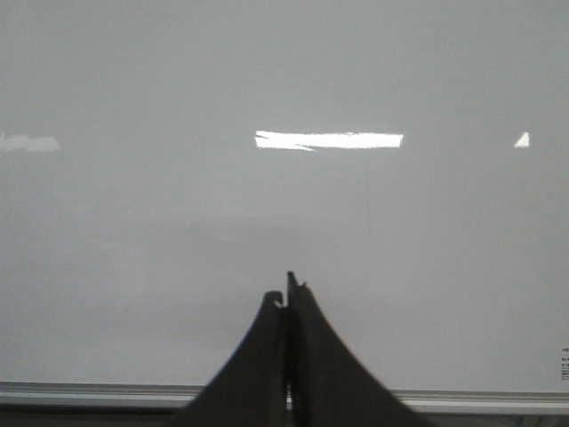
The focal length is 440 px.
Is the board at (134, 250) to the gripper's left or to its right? left
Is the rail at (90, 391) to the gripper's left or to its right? left
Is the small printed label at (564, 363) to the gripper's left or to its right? right
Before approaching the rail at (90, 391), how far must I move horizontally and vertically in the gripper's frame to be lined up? left 0.166 m and down 0.210 m
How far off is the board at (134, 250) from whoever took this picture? approximately 0.365 m
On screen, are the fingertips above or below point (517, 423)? above
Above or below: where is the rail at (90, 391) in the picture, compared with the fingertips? below
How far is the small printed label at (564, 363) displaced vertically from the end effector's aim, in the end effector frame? down 0.182 m
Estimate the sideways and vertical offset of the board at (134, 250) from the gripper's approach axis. left 0.127 m and down 0.094 m
